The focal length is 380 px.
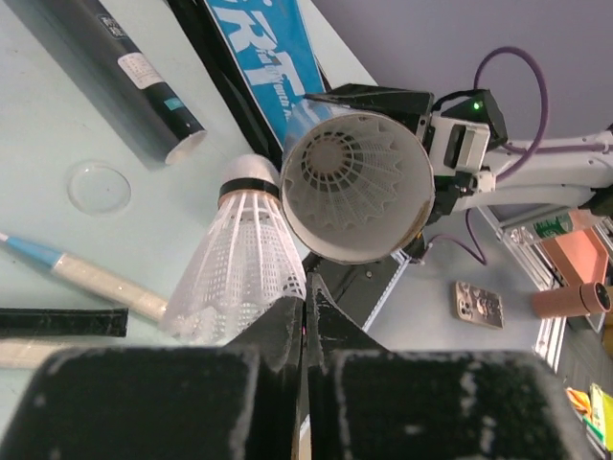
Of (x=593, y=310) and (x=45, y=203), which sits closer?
(x=45, y=203)

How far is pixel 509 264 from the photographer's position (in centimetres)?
87.0

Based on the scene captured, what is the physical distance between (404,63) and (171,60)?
503 mm

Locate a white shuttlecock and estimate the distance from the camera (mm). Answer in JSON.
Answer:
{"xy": [242, 257], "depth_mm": 129}

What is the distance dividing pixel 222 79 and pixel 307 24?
0.914 feet

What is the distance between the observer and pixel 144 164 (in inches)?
18.61

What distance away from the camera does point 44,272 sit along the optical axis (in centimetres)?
37.7

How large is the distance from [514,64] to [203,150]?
603 mm

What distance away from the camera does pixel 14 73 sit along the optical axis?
0.425 metres

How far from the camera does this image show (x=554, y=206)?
80.6cm

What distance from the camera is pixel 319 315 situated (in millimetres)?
95

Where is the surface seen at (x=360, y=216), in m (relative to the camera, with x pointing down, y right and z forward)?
(-0.008, 0.024, 0.180)

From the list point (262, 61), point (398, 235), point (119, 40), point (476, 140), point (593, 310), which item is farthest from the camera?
point (593, 310)

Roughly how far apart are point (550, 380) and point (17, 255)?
0.461 meters

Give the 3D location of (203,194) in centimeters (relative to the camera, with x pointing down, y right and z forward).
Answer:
(-5.2, -14.4, 50.5)

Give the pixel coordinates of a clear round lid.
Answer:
(99,187)

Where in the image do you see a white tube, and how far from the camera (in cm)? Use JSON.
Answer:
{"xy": [357, 187], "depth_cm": 19.0}

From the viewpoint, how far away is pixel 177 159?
1.635ft

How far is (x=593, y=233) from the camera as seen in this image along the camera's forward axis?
1.115 meters

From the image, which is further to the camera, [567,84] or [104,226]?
[567,84]
